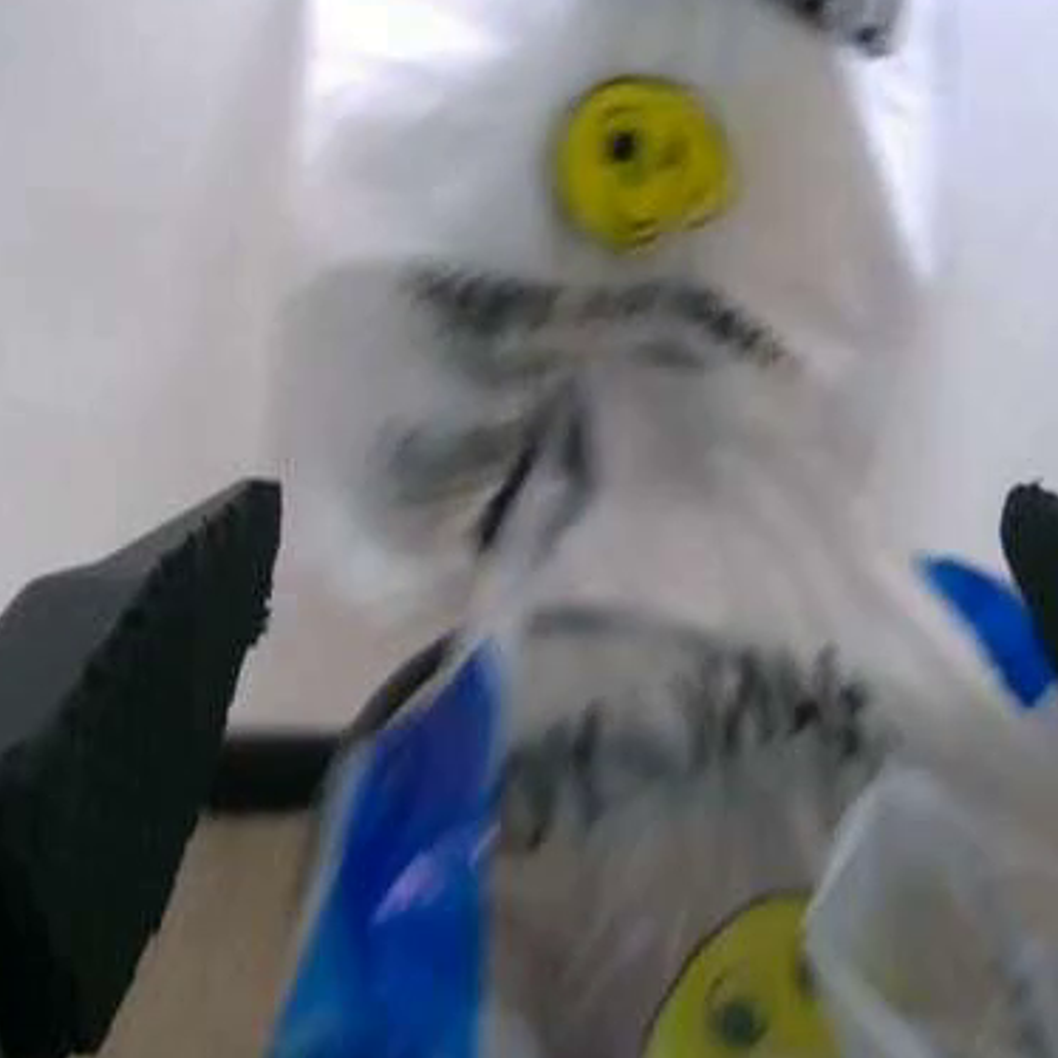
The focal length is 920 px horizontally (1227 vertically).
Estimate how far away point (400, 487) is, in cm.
42.5
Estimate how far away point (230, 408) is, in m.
0.436
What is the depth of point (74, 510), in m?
0.434
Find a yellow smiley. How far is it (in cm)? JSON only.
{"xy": [640, 148], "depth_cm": 41.9}
